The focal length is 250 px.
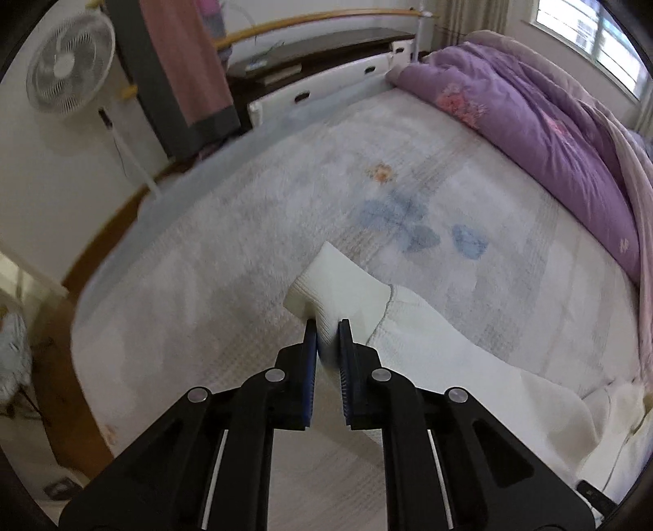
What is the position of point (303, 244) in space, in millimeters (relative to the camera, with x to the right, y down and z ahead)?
(-31, -24, 318)

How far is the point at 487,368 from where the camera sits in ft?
0.711

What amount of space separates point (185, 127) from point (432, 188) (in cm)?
97.6

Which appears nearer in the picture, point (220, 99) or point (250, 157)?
point (250, 157)

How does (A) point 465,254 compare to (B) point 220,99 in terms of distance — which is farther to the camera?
(B) point 220,99

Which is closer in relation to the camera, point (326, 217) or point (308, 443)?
point (308, 443)

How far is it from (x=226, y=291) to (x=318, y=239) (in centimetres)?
13.5

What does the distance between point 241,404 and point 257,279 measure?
0.816 ft

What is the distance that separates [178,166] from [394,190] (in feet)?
3.867

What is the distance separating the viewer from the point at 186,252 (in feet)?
1.072

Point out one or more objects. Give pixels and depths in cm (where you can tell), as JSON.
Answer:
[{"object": "purple quilt", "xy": [530, 121]}, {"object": "pale bedcover", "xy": [252, 228], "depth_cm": 33.3}, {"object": "white sweater sleeve", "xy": [441, 351], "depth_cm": 21.1}]

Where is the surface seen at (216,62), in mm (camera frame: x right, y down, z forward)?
(-423, -769, 660)

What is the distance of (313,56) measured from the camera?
94.9 cm

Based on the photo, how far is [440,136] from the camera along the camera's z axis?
15.91 inches

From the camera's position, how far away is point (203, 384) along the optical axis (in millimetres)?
251

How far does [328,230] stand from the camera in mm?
323

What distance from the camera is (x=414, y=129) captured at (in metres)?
0.410

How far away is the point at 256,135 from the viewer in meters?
0.425
